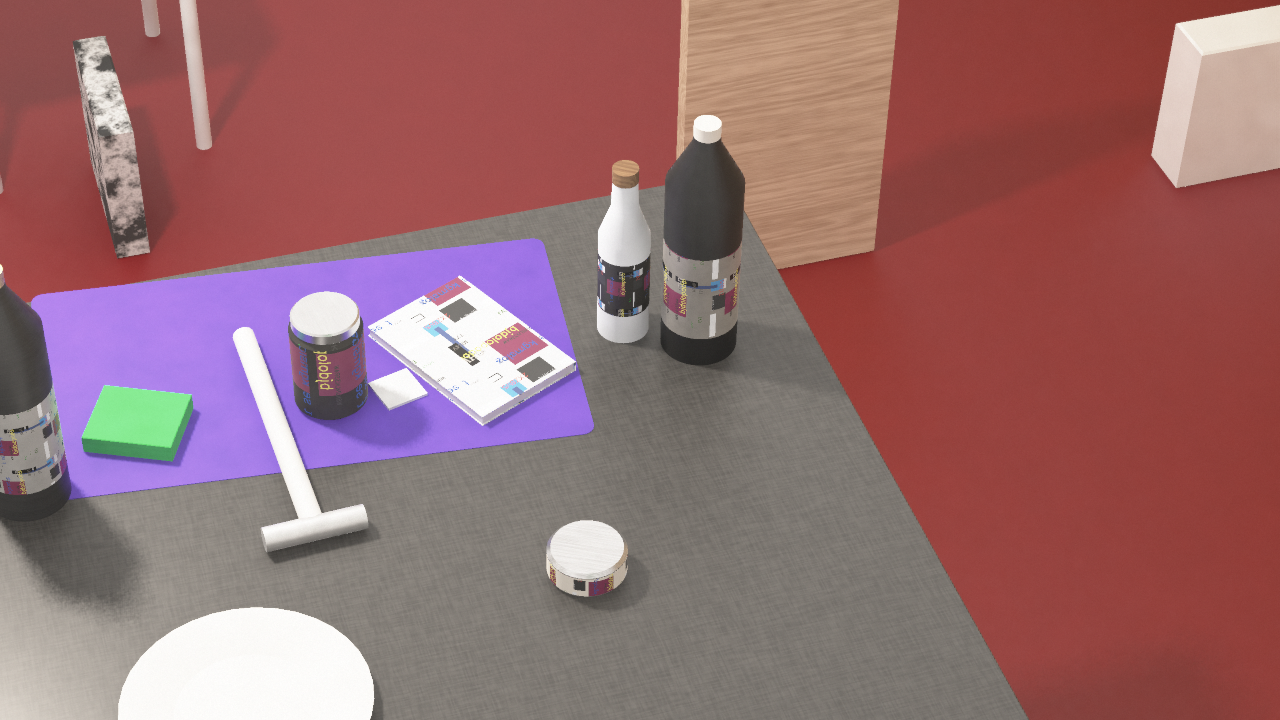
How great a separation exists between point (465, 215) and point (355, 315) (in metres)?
1.768

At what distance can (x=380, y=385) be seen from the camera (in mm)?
2941

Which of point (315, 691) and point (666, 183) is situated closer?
point (315, 691)

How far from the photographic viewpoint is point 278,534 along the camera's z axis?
107.66 inches

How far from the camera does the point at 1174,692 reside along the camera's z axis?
3.798 meters

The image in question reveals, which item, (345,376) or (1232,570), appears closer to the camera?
(345,376)

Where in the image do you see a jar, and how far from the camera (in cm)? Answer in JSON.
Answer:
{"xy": [328, 356], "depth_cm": 283.1}

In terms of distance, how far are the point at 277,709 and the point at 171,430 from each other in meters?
0.410

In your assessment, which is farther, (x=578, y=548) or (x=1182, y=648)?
(x=1182, y=648)

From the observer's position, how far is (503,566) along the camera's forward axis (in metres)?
2.741

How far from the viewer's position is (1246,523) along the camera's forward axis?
406.0 cm

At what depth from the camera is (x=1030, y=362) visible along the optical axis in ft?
14.216

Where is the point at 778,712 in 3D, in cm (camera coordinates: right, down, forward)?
(13.8, 35.1, 259.8)

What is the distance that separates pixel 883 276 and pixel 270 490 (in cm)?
188.5

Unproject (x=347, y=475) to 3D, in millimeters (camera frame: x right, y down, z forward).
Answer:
(-318, 126, 2838)

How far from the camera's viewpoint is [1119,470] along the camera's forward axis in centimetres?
414.4

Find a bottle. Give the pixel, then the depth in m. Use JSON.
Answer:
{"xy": [702, 249], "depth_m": 2.869}

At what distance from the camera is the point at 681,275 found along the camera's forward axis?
114.25 inches

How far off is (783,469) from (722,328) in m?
0.195
